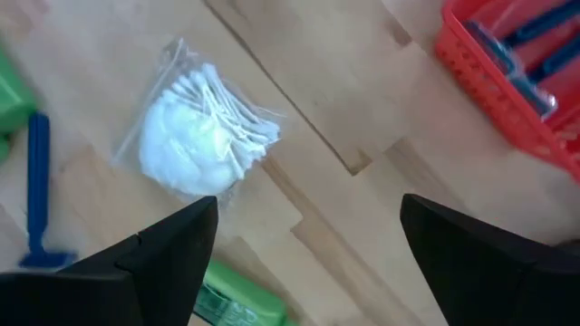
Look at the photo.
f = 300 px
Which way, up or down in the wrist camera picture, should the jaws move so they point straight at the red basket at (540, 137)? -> up
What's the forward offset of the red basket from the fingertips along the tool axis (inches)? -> 1.6
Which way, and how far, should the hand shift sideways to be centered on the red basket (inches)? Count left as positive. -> -4.3
